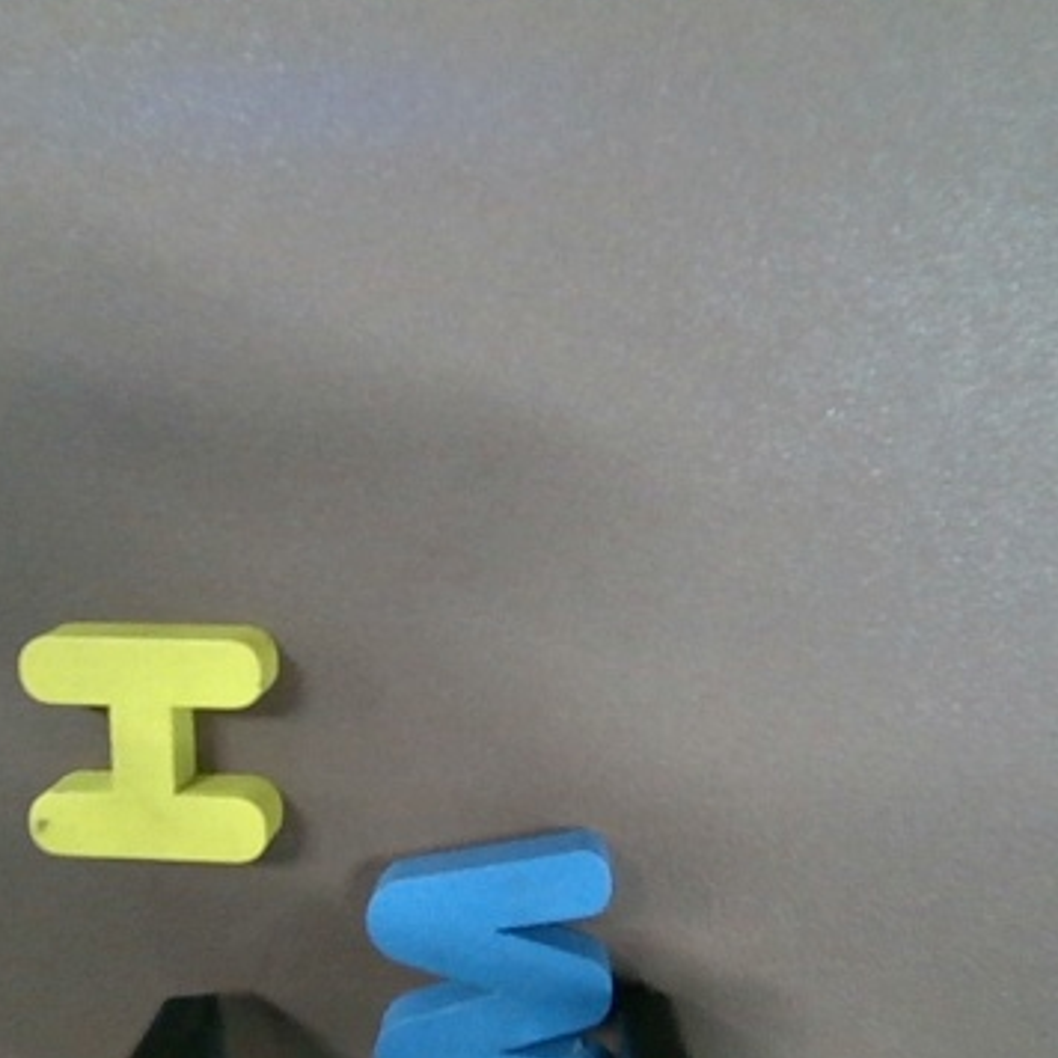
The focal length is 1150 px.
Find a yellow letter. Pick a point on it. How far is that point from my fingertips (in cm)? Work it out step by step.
Where the fingertips would meet: at (418, 1044), depth ≈ 16.4 cm
Yellow letter: at (147, 806), depth ≈ 14.6 cm
Forward = object depth − fingertip depth = 14.6 − 16.4 = -1.8 cm
Right of the fingertips ≈ -3.3 cm
Down from the fingertips ≈ -3.7 cm
Total distance = √(forward² + right² + down²) = √((-1.8)² + (-3.3)² + (-3.7)²) = 5.3 cm
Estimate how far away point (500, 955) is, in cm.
14.7
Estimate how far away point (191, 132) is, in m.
0.141
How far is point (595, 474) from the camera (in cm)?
14.3
